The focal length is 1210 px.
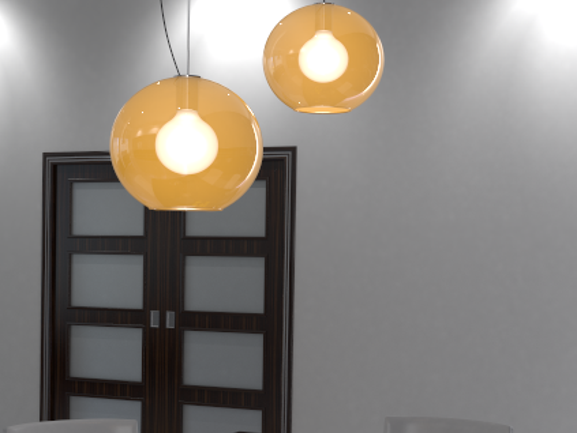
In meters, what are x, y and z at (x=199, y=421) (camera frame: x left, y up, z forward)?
(0.53, -1.24, 7.21)

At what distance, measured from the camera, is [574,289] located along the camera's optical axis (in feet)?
20.6

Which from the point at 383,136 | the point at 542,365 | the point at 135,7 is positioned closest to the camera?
the point at 542,365

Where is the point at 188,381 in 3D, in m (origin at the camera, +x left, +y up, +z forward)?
(0.60, -1.00, 7.25)

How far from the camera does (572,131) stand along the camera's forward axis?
249 inches

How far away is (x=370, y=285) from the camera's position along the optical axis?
266 inches

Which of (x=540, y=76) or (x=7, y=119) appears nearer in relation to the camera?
(x=540, y=76)

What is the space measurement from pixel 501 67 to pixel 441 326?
142cm

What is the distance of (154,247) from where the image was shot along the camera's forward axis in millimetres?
7367

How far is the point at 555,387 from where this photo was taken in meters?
6.31

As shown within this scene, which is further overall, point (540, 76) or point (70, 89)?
point (70, 89)

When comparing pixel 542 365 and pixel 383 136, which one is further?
pixel 383 136

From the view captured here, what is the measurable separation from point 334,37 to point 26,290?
15.6ft

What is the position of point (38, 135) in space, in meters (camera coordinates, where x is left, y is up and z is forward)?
(1.59, 0.51, 7.72)

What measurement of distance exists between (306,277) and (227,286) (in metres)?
0.53

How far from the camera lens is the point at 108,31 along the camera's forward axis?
24.7ft

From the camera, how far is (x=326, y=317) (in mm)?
6859

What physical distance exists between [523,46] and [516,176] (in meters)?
0.68

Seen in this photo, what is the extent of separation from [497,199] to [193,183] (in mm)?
4005

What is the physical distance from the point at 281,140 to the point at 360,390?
4.93ft

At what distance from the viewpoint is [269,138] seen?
23.1ft

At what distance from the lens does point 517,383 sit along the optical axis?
639 centimetres

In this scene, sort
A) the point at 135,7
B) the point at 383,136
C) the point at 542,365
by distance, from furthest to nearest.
1. the point at 135,7
2. the point at 383,136
3. the point at 542,365
